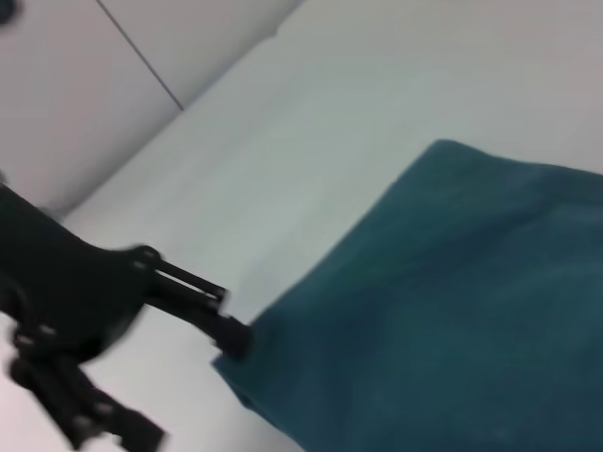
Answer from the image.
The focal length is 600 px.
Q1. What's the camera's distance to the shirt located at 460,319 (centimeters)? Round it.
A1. Approximately 36 centimeters.

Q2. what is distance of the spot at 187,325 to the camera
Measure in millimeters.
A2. Approximately 490 millimeters.

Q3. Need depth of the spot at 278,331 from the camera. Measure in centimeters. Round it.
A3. Approximately 42 centimeters.

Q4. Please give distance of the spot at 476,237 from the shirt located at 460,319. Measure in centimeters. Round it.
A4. Approximately 6 centimeters.

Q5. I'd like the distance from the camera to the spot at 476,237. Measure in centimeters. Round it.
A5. Approximately 39 centimeters.

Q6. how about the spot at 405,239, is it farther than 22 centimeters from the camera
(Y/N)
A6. Y.

